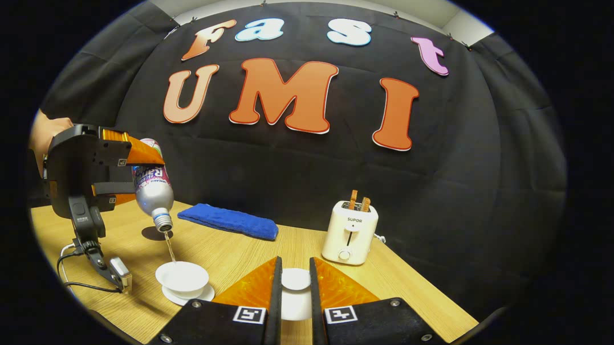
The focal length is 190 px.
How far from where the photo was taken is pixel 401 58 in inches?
20.82

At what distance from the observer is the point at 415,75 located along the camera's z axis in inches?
20.67

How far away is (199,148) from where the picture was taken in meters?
0.630

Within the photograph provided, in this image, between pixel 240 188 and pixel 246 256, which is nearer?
pixel 246 256

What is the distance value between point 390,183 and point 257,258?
0.506m

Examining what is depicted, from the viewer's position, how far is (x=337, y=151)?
0.605 metres

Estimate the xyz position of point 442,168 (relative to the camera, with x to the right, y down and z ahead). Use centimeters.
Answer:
(51.5, -2.5, 54.5)

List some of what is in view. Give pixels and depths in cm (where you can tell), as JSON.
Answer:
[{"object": "white round teacup lid", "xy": [295, 279], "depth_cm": 11.1}, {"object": "white saucer", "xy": [195, 297]}, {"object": "cream toaster", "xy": [349, 232], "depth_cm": 41.5}, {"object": "light wood-grain table", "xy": [418, 300]}, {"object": "folded blue cloth", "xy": [228, 221], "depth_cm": 56.2}]

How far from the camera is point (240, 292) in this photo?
8.3cm

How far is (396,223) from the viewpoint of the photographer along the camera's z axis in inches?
23.87

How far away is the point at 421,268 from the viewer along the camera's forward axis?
591mm

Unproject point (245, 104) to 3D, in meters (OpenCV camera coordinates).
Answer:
(-0.223, -0.289, 0.602)

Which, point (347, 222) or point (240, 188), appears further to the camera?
point (240, 188)

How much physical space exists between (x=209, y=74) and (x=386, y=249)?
1.025m

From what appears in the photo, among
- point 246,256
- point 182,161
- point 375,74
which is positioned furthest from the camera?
point 182,161

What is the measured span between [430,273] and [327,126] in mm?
865

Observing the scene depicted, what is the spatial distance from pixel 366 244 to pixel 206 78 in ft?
2.916

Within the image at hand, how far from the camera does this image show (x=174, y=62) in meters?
0.575
